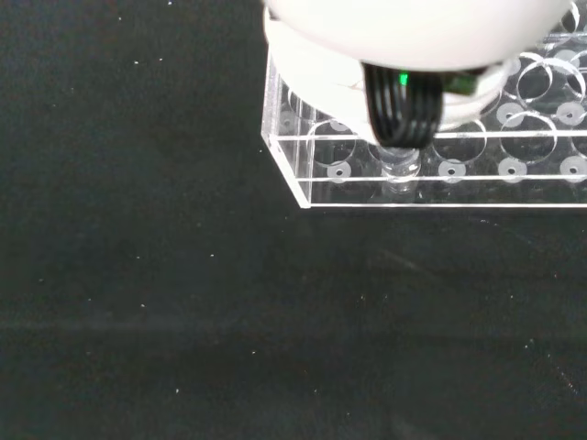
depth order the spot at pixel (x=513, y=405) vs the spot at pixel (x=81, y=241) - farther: spot at pixel (x=81, y=241)
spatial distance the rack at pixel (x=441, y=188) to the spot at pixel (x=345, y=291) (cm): 6
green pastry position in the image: Not found.
